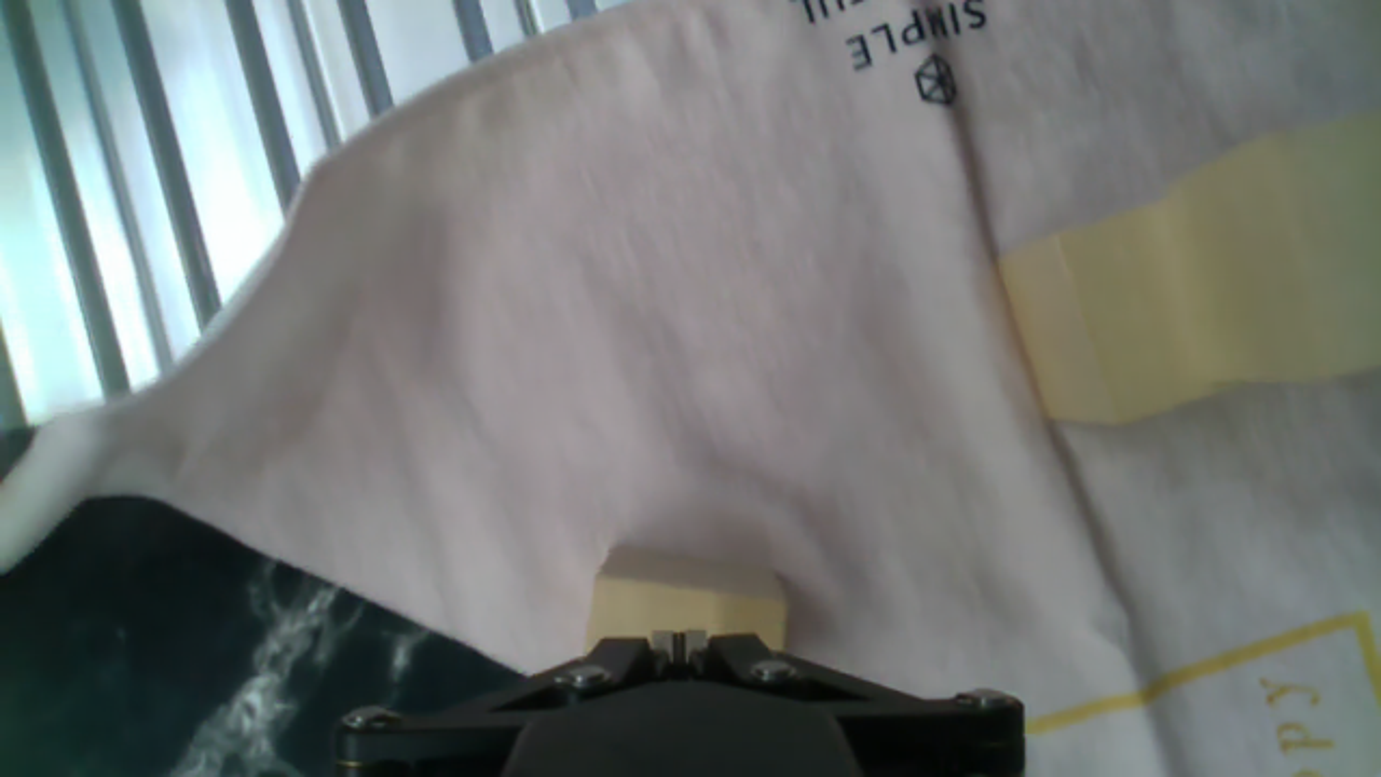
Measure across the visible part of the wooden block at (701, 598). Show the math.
Physical size ≈ 5.7 cm
Edge pixels: (594, 598), (784, 598)
Size in pixels = 784 − 594 = 190 px
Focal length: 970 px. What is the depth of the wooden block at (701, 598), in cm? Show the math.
Distance from the camera = focal length × physical size ÷ size in pixels = 970 × 5.7 ÷ 190 = 29.1 cm
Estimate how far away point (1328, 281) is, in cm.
23.1
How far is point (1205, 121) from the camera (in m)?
0.348
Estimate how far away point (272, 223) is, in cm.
35.3
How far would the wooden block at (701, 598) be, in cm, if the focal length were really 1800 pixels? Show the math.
Distance from the camera = focal length × physical size ÷ size in pixels = 1800 × 5.7 ÷ 190 = 54.0 cm
